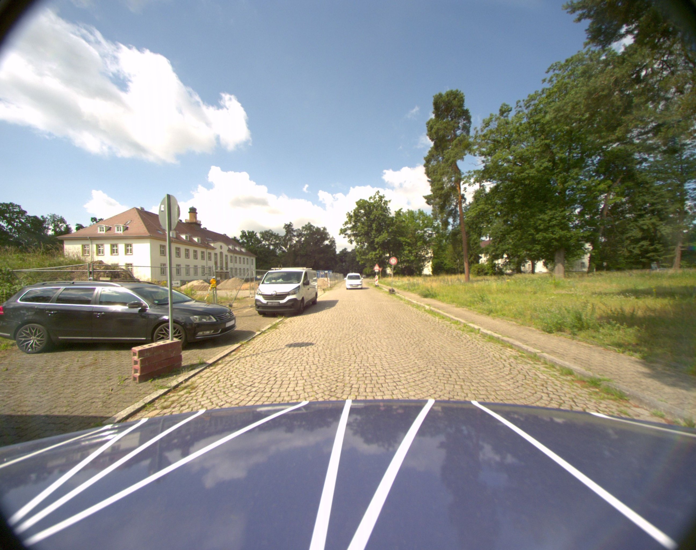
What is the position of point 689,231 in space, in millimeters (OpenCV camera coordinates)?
(66755, -9019, 47996)

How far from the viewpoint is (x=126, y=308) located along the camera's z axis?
6.16 m

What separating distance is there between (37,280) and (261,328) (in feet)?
31.1

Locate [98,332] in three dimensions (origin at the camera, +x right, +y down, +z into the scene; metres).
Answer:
(-5.21, 1.13, 5.09)

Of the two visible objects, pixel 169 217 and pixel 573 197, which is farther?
pixel 573 197

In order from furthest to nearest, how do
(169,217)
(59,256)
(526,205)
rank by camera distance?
(526,205) → (59,256) → (169,217)

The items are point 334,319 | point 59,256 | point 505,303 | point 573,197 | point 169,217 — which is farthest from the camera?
point 573,197

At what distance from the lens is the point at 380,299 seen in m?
15.4

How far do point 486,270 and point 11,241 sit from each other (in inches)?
4272

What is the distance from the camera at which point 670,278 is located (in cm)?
2015

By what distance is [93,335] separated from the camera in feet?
16.6

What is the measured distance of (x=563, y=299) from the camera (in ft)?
36.5

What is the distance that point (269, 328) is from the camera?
8153 millimetres

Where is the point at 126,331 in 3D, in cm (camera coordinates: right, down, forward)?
(-464, 112, 509)

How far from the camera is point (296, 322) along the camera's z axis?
896 cm

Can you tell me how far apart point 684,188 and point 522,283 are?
2401 inches

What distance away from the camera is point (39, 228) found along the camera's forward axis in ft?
198

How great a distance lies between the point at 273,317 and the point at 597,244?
139 ft

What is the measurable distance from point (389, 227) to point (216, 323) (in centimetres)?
4247

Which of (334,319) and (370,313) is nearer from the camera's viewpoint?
(334,319)

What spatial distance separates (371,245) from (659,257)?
199 ft

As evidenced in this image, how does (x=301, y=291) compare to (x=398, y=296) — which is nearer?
(x=301, y=291)

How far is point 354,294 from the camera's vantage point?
19770 mm
